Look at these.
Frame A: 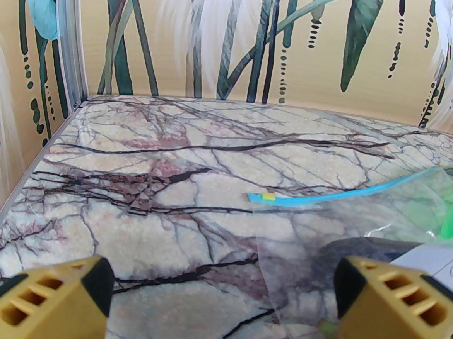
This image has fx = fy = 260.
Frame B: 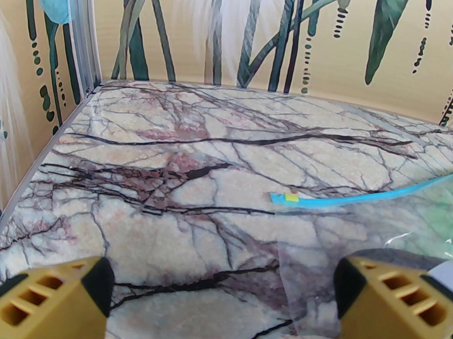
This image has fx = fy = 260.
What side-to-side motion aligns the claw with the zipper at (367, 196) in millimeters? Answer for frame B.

right: 170

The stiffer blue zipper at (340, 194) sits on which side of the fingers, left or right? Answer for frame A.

right

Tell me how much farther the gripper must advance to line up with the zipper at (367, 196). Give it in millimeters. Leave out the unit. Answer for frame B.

132

